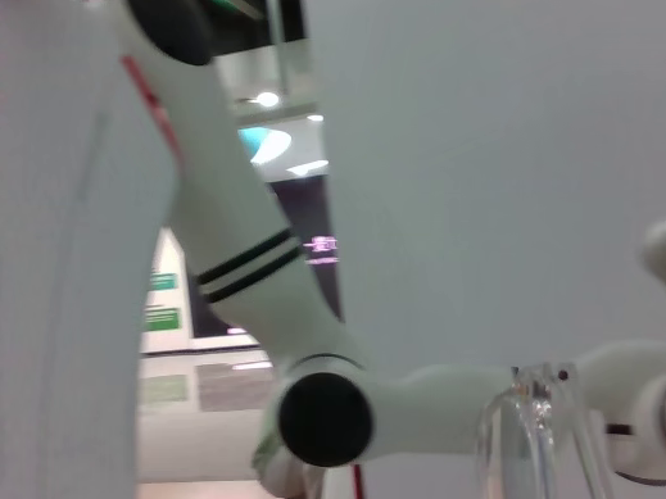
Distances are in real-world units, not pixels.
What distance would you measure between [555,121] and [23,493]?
596 millimetres

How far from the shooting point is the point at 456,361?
760mm

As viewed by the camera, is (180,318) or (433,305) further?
(180,318)

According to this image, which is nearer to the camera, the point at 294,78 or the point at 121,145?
the point at 121,145

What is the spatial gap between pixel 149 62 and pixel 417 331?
1.437 feet

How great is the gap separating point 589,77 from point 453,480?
16.23 inches

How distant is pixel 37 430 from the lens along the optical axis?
27.4 centimetres

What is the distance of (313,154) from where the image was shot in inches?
148.52

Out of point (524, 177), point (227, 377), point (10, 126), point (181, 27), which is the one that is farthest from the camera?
point (227, 377)

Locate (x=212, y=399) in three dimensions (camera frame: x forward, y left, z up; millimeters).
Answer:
(4172, 643, -802)

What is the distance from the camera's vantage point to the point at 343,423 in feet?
1.541

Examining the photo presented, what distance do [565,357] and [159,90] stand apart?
47.4 centimetres

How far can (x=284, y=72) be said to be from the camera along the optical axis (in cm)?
340.9

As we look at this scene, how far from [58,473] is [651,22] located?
63.8 centimetres

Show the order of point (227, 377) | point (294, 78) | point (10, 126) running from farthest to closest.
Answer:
point (227, 377)
point (294, 78)
point (10, 126)

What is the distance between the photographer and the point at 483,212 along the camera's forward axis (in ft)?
2.466

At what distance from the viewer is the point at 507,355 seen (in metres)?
0.745

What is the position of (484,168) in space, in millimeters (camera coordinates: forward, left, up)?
(751, -147, 78)

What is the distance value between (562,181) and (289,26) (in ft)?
9.990

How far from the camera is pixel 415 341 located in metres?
0.773

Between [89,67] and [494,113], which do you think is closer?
[89,67]

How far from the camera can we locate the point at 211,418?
12.446ft

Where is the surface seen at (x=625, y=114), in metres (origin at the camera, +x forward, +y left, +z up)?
(0.711, -0.268, 0.123)
